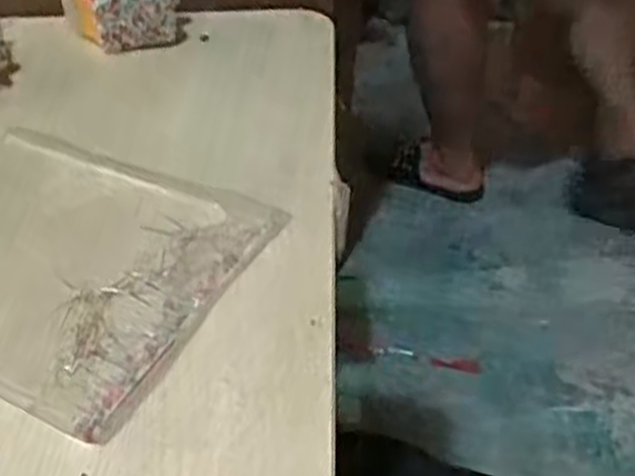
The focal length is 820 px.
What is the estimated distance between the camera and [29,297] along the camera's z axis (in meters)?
0.410

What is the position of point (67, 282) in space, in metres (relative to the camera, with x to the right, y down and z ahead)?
(-0.130, 0.024, 0.415)

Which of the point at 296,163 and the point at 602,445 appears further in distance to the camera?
the point at 602,445

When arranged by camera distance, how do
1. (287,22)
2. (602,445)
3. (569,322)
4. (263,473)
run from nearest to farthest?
(263,473) → (287,22) → (602,445) → (569,322)

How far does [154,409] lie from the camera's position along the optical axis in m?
0.356

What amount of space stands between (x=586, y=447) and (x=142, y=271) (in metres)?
0.860

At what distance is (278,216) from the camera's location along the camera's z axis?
17.81 inches

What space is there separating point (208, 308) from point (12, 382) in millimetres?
99

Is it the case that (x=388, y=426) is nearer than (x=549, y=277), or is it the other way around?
(x=388, y=426)

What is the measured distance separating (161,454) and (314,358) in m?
0.082

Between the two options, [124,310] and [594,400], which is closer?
[124,310]

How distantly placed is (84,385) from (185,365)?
0.153 feet

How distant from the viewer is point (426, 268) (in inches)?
54.87

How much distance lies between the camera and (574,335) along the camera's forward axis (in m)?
1.237

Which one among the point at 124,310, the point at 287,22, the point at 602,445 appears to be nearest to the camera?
the point at 124,310

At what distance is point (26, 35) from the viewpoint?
2.036 feet

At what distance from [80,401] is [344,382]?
85.4cm

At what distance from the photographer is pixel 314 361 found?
37.7 centimetres

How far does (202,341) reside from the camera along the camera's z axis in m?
0.384

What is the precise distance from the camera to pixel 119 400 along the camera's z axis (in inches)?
14.14

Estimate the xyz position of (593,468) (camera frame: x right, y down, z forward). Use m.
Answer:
(0.347, 0.293, 1.099)

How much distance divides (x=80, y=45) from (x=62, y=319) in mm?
284

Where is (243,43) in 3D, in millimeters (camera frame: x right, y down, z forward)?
(-54, -143, 598)
